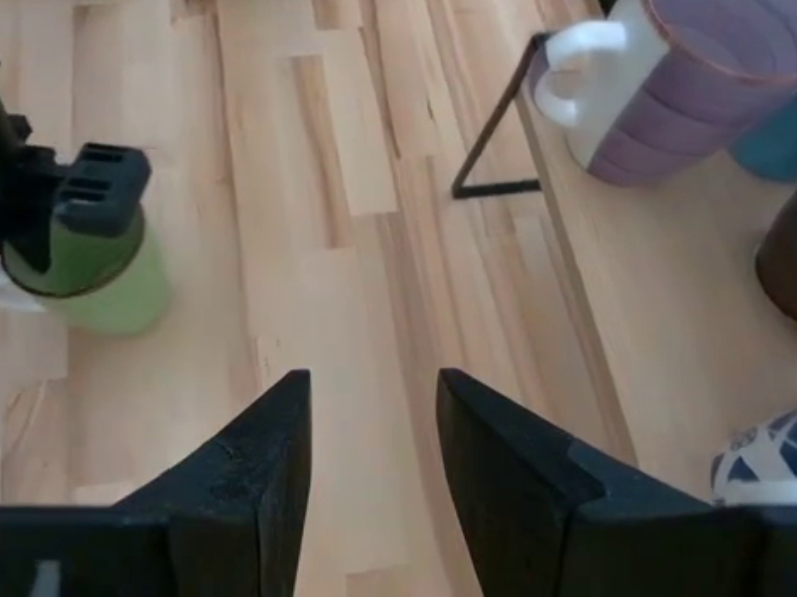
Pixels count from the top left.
1. In a photo editor, should I drag the ribbed lilac mug near x=711, y=51 right or left to bring it horizontally closer to the green mug near x=104, y=289?
Left.
2. If this photo were cropped to just its right half, would most of the white handle near x=594, y=36 survive the crop?
Yes.
3. Would pulling the green mug near x=104, y=289 toward the ribbed lilac mug near x=711, y=51 mean dragging it to the left in the image?
No.
